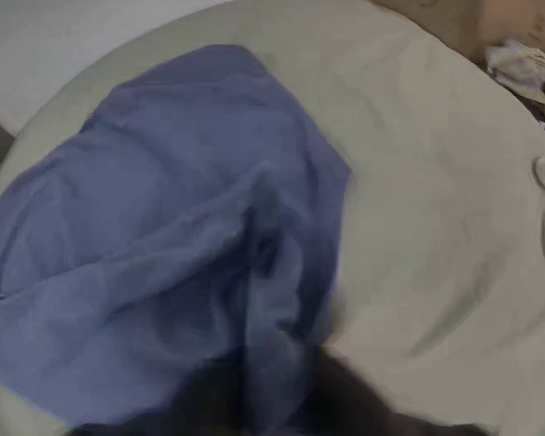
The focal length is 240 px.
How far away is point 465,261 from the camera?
10.7 centimetres

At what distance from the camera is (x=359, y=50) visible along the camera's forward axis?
23.1 cm

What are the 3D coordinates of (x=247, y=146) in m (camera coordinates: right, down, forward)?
(-0.018, -0.052, 0.167)

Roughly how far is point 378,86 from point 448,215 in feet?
0.45

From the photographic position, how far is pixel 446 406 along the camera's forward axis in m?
0.07

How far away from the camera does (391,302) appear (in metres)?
0.10

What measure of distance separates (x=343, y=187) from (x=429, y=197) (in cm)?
5.7

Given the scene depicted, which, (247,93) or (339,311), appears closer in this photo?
(339,311)

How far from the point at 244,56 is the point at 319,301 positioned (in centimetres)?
27.8

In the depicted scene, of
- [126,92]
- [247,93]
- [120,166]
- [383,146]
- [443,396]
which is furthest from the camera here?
[126,92]

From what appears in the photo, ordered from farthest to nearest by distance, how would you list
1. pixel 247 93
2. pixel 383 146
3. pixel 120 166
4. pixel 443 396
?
pixel 247 93 → pixel 120 166 → pixel 383 146 → pixel 443 396

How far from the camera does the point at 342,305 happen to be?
0.11m

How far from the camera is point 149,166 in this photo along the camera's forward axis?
0.17 metres

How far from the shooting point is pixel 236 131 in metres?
0.18

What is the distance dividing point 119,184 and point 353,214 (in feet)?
0.57

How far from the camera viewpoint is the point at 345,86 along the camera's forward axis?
0.19m

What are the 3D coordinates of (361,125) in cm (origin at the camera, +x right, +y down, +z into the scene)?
(6.5, -7.1, 16.3)

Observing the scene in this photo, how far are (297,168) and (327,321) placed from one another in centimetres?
9.5

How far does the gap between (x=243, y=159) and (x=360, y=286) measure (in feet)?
0.36

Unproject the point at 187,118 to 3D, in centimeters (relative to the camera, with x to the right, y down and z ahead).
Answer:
(-7.5, -9.0, 19.2)

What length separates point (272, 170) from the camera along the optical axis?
0.494 feet

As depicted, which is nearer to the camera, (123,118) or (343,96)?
(343,96)
